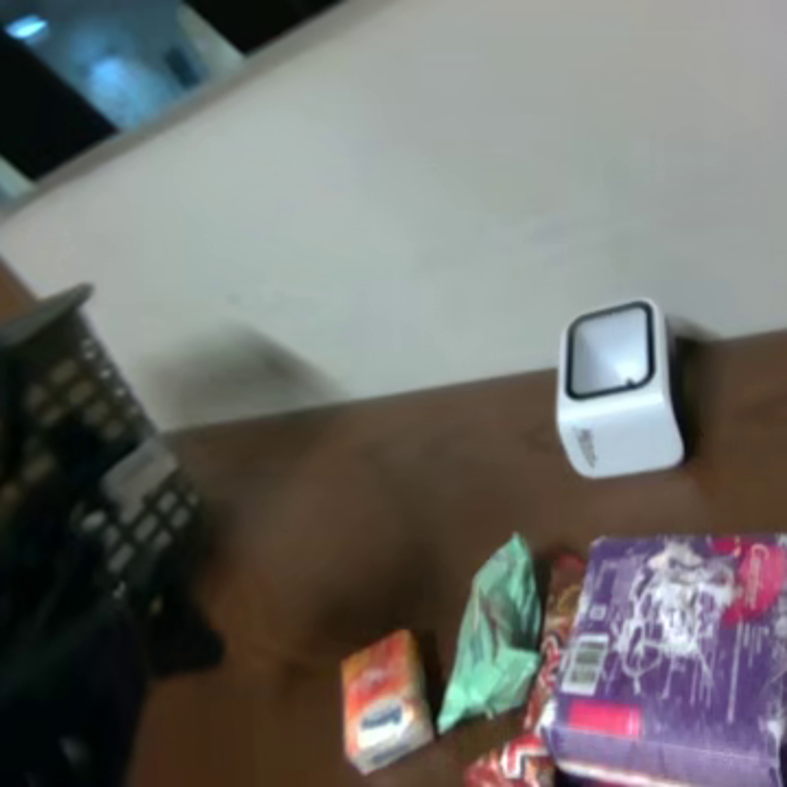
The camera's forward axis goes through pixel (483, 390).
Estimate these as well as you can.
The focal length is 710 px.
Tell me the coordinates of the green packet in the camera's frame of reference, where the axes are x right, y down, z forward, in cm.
0.8, 14.9, 41.6
